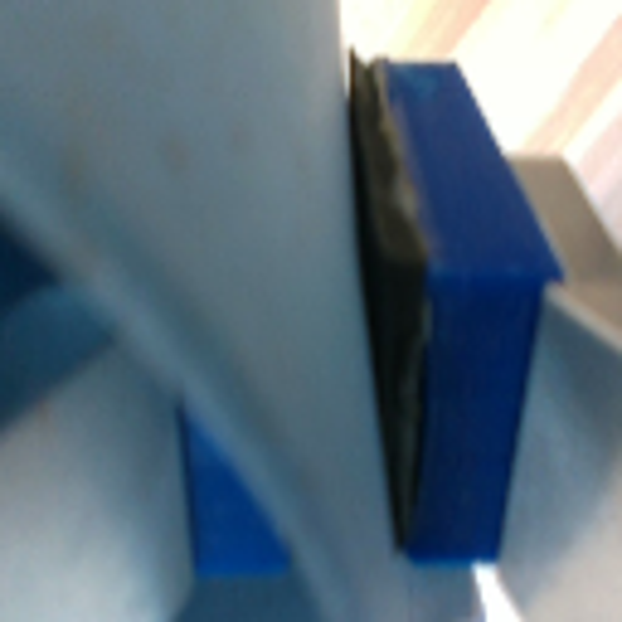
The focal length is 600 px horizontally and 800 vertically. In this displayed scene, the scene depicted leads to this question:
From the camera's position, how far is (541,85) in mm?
399

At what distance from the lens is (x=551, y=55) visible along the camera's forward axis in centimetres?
39.4

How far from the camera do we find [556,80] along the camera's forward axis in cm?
40.0

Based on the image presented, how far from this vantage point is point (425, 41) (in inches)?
14.59

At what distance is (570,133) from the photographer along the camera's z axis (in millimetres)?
415

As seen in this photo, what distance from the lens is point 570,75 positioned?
40.2 cm

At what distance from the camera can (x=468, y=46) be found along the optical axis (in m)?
0.38
